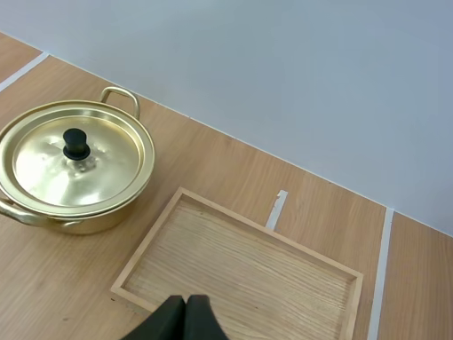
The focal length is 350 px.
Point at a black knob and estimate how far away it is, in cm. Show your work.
Location: (76, 143)
Edge pixels: (76, 128), (76, 160)
Size in pixels = 160 − 128 = 32 px
Physical size ≈ 3.4 cm
Distance = focal length × physical size ÷ size in pixels = 350 × 3.4 ÷ 32 = 37.2 cm
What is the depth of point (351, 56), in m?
0.378
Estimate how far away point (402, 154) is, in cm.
45.2
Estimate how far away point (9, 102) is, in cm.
49.1
